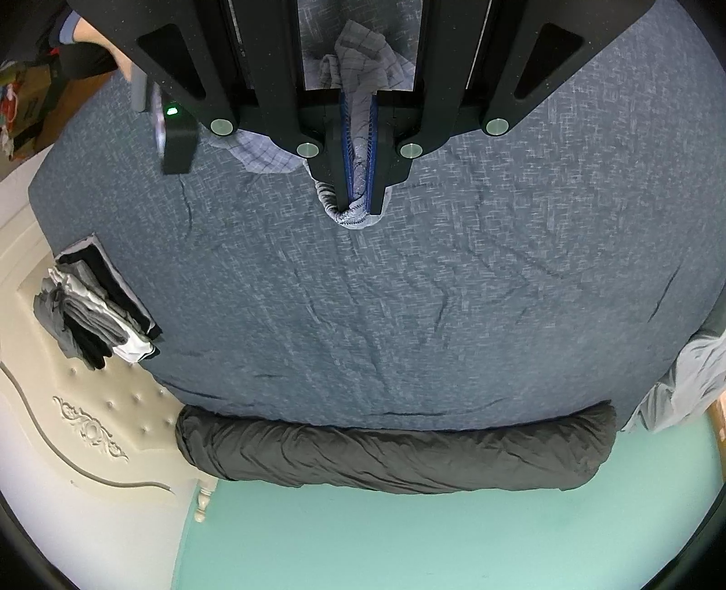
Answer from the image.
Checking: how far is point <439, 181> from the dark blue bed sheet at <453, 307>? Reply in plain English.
The actual distance between point <439, 181> and the dark blue bed sheet at <453, 307> is close to 8.6 inches.
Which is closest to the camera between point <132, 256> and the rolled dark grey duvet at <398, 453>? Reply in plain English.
Between point <132, 256> and the rolled dark grey duvet at <398, 453>, the lens is nearest to point <132, 256>.
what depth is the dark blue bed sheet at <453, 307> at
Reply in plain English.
The dark blue bed sheet at <453, 307> has a depth from the camera of 17.6 inches.
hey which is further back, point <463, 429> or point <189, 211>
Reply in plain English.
Out of point <463, 429> and point <189, 211>, the one further from the camera is point <463, 429>.
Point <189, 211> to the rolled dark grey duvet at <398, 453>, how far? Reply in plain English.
The Euclidean distance from point <189, 211> to the rolled dark grey duvet at <398, 453> measures 34.4 inches.
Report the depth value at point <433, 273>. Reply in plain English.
In this image, the depth of point <433, 273> is roughly 16.1 inches.
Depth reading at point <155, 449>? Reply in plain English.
The camera is separated from point <155, 449> by 30.3 inches.
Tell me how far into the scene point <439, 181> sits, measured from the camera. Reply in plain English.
From the look of it, point <439, 181> is 12.6 inches from the camera.
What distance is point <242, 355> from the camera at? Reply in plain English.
The camera's distance to point <242, 355> comes out to 26.5 inches.
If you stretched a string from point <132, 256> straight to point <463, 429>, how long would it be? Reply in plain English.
The distance of point <132, 256> from point <463, 429> is about 40.7 inches.
